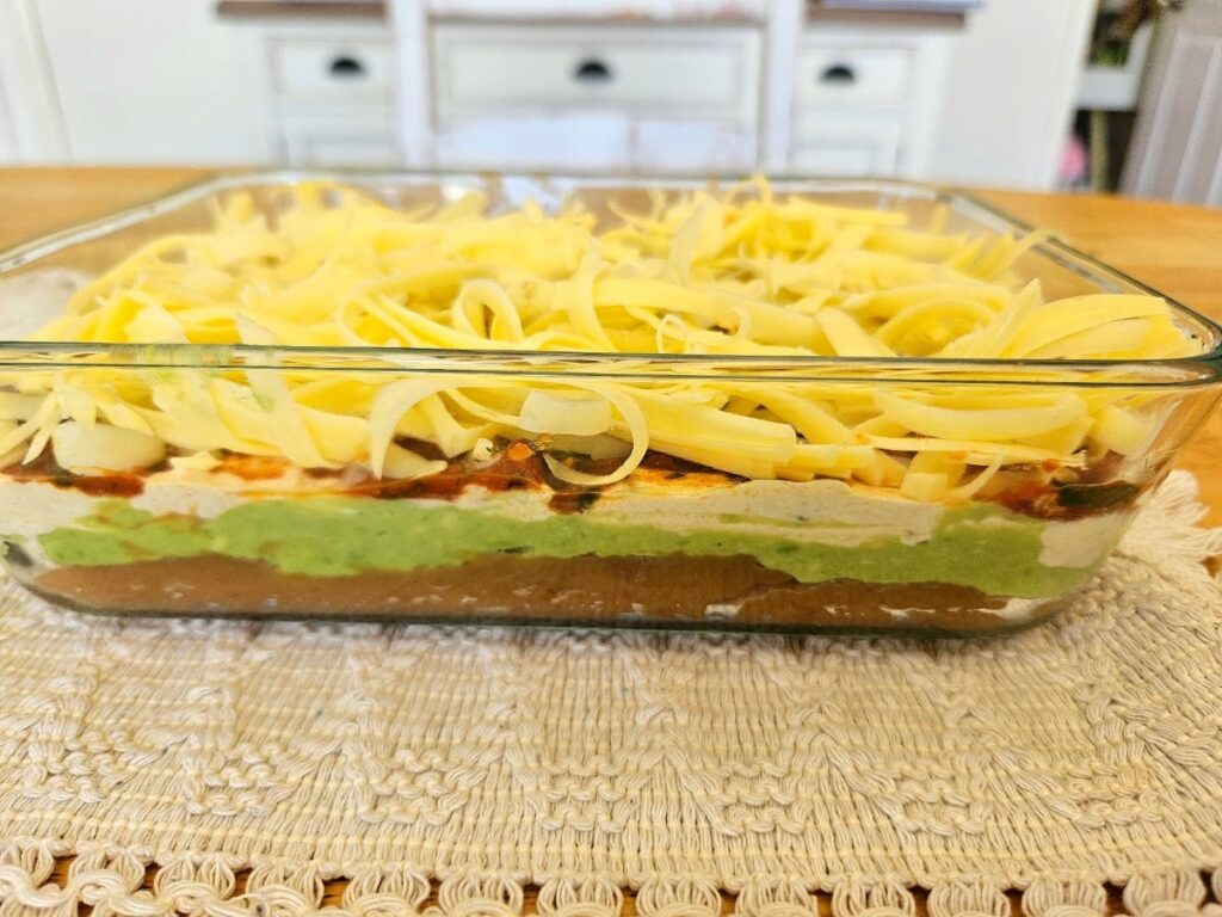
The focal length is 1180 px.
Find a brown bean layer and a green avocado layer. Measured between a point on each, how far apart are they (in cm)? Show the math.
Brown bean layer: pixel (532, 591), depth ≈ 21.7 cm
Green avocado layer: pixel (477, 533), depth ≈ 21.0 cm
Difference across the image ≈ 1.4 cm
Depth difference = 21.7 - 21.0 = 0.7 cm
Distance = √(difference across the image² + depth difference²) = √(1.4² + 0.7²) = 1.6 cm
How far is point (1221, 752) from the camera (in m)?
0.193
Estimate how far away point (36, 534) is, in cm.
21.8
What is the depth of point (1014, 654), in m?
0.217
